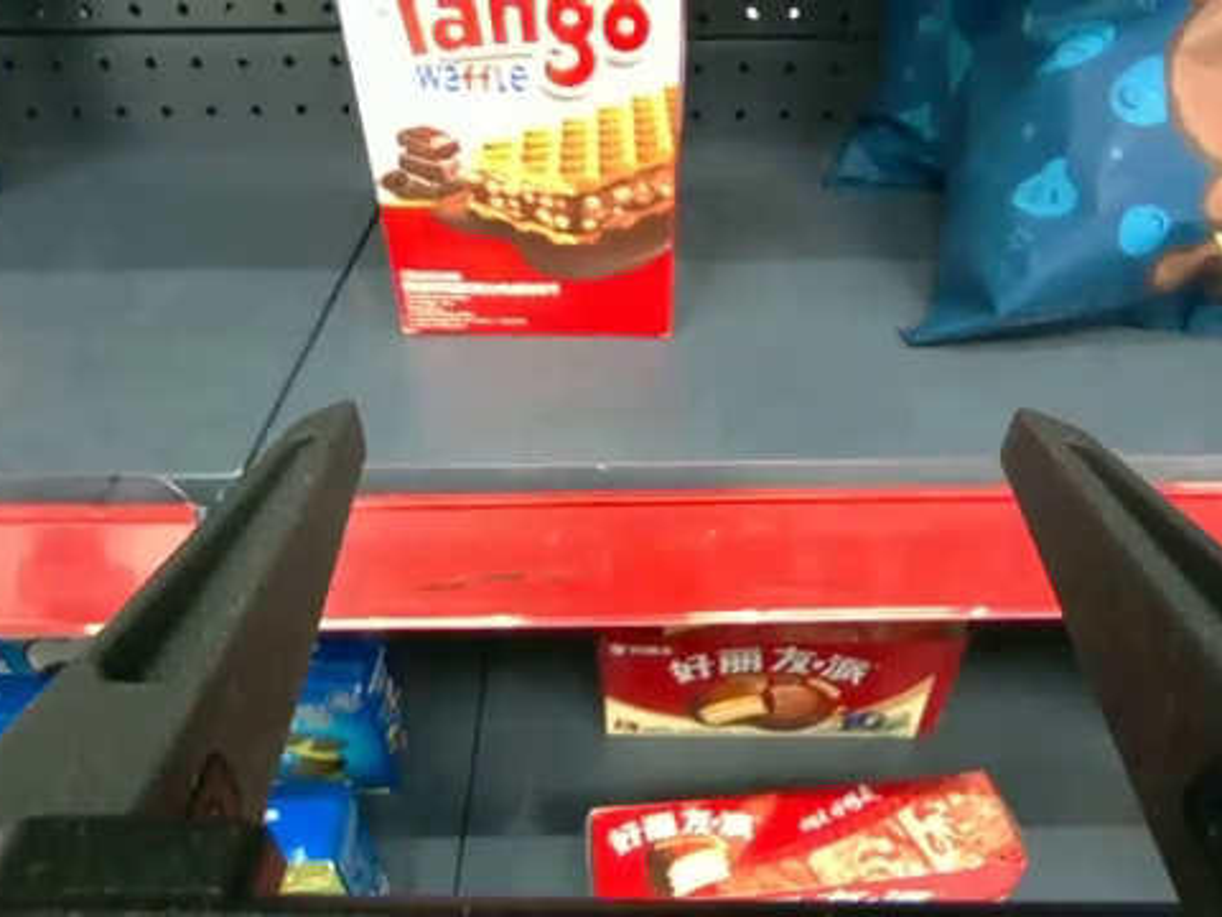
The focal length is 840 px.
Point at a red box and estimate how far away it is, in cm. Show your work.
Position in the image: (915, 839)
Opposite edges: (589, 836), (1019, 836)
Span in the image = 1019 − 589 = 430 px
Physical span ≈ 25.2 cm
Distance = focal length × physical span ÷ span in the image = 840 × 25.2 ÷ 430 = 49.2 cm
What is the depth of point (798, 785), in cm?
62.2
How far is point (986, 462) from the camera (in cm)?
25.5
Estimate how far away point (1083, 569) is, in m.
0.10
